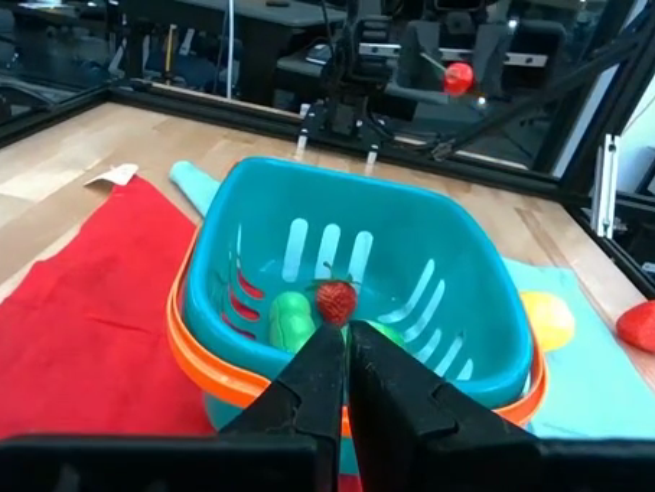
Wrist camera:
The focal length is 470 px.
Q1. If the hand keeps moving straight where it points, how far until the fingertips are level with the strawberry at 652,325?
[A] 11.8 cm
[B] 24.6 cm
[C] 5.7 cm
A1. [B]

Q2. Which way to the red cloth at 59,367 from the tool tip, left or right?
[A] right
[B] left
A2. [B]

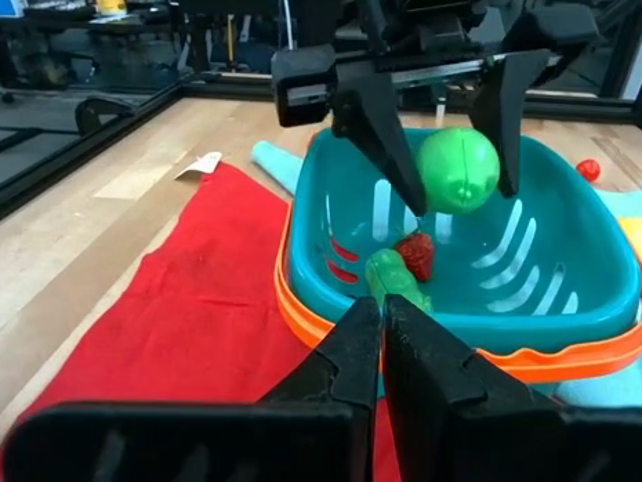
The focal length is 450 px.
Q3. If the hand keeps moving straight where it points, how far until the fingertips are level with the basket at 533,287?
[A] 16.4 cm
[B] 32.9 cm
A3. [A]

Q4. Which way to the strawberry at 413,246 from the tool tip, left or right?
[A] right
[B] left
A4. [A]

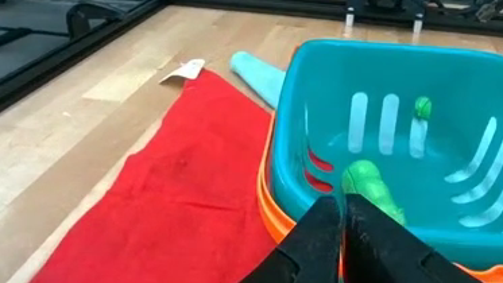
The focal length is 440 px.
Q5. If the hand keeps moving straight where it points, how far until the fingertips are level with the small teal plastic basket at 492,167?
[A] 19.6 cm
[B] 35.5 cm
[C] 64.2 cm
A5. [A]

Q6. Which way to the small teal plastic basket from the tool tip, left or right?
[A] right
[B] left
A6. [A]

